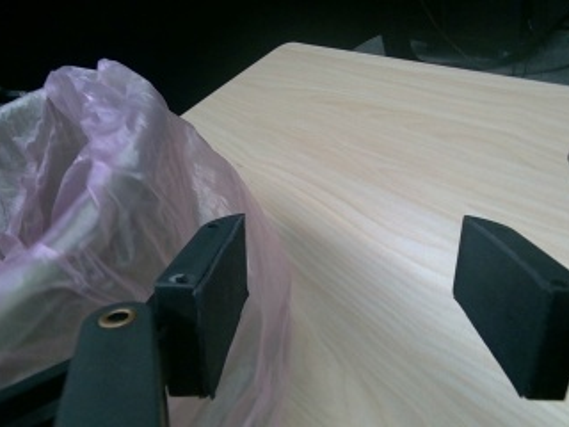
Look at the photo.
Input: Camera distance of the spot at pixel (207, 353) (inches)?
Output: 2.9 inches
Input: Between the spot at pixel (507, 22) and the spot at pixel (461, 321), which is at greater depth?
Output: the spot at pixel (507, 22)
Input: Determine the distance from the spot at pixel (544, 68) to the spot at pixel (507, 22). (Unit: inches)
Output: 8.8 inches
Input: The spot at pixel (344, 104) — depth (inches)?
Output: 19.1 inches
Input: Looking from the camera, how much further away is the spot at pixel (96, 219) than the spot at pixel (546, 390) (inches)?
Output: 2.1 inches
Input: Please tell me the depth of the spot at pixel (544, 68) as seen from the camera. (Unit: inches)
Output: 53.6 inches
